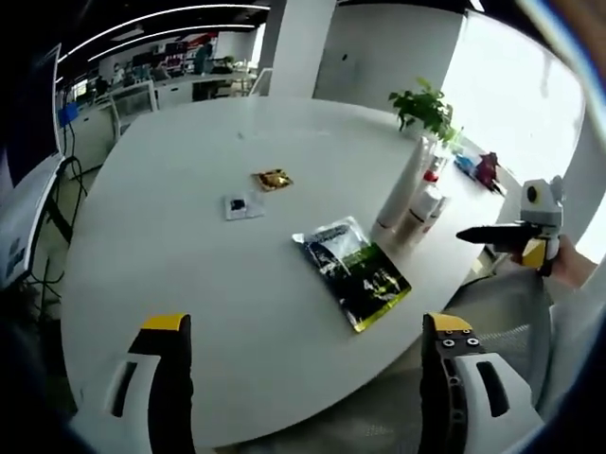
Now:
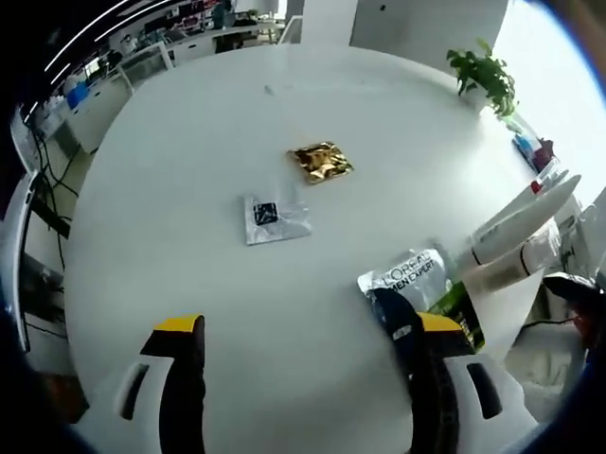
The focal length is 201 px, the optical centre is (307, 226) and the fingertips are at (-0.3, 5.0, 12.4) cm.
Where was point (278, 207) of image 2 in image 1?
[246, 201]
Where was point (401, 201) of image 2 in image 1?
[327, 199]
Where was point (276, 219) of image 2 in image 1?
[245, 207]
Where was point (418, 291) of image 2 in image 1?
[336, 244]
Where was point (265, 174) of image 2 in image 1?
[237, 185]
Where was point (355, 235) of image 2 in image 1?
[293, 215]
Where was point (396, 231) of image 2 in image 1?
[324, 213]
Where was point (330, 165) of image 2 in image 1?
[279, 181]
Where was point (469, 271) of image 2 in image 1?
[381, 236]
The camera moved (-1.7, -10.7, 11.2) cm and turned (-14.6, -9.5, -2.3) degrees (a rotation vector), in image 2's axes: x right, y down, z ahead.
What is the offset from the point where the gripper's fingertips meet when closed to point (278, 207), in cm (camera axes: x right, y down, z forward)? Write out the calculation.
Same point in image 1: (246, 201)
Lens distortion: small
Without the rotation = (246, 201) rotated by (14.6, 9.5, 2.3) degrees = (280, 146)
Disparity in y = 146 - 207 = -61 px
Pixels from centre = 146 - 226 = -80 px
Depth = (focal length * move down - pixels from centre * move ahead) / disparity = (201 * (-10.7) - (-80) * 11.2) / (-61) = (-2150.7 - (-896)) / (-61) = -1254.7 / (-61) = 20.6 cm
Right of the camera = (x - centre x) * depth / focal length = (278 - 307) * 20.6 / 201 = -3.0 cm
Down from the camera = (y - centre y) * depth / focal length = (207 - 226) * 20.6 / 201 = -1.9 cm
From the fingertips = (right, down, depth) - fingertips = (-3.0, -1.9, 20.6) - (-0.3, 5.0, 12.4) = (-2.7, -6.9, 8.2) cm
If I closed now, would that point be between the fingertips? no
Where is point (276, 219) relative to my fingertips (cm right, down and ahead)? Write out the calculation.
Same point in image 1: (245, 207)
Lens distortion: small
Without the rotation = (245, 207) rotated by (14.6, 9.5, 2.3) degrees = (279, 153)
Disparity in y = 153 - 219 = -66 px
Pixels from centre = 153 - 226 = -73 px
Depth = (focal length * move down - pixels from centre * move ahead) / disparity = (201 * (-10.7) - (-73) * 11.2) / (-66) = (-2150.7 - (-817.6)) / (-66) = -1333.1 / (-66) = 20.2 cm
Right of the camera = (x - centre x) * depth / focal length = (276 - 307) * 20.2 / 201 = -3.1 cm
Down from the camera = (y - centre y) * depth / focal length = (219 - 226) * 20.2 / 201 = -0.7 cm
From the fingertips = (right, down, depth) - fingertips = (-3.1, -0.7, 20.2) - (-0.3, 5.0, 12.4) = (-2.8, -5.7, 7.8) cm
If I closed now, would that point be between the fingertips? no
